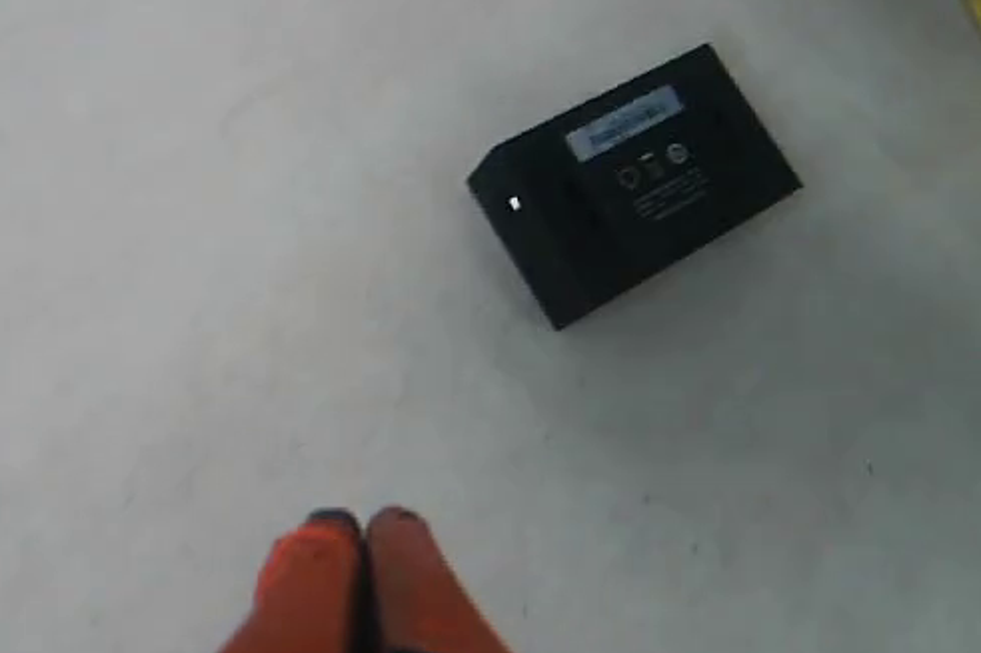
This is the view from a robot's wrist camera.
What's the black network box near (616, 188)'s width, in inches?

1.9 in

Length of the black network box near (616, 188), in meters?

0.083 m

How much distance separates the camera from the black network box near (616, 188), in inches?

10.5 in

